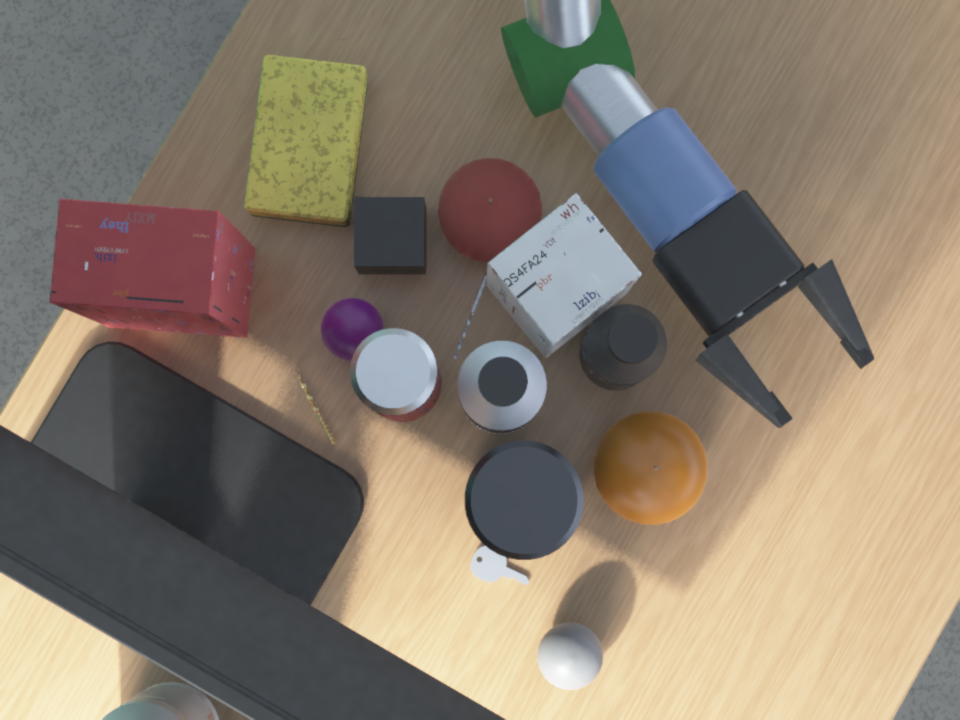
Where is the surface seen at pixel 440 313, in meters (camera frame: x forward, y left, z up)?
(1.161, 0.027, 0.032)

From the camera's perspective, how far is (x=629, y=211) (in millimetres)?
1078

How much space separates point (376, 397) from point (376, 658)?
0.16 meters

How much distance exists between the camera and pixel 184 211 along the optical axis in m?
1.00

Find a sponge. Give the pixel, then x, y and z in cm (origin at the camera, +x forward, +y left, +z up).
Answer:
(306, 141), at (114.1, 11.7, 14.7)

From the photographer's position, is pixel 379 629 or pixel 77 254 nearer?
pixel 77 254

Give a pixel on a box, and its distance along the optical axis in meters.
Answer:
(152,268), 0.999 meters

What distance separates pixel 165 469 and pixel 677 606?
0.36 metres

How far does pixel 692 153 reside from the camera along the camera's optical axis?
3.486ft

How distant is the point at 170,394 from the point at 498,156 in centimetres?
27.8

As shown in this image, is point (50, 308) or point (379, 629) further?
point (50, 308)

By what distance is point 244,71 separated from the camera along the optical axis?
1.17m

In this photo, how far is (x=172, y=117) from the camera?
1.87m

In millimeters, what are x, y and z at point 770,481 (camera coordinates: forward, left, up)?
(1153, -198, -83)

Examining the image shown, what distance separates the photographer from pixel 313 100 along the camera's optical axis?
114.2cm

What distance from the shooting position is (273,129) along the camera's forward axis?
1141 millimetres

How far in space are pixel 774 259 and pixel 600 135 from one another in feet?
0.45

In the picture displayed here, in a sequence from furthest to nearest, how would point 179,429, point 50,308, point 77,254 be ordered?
point 50,308, point 179,429, point 77,254

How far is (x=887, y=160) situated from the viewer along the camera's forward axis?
1.17 m
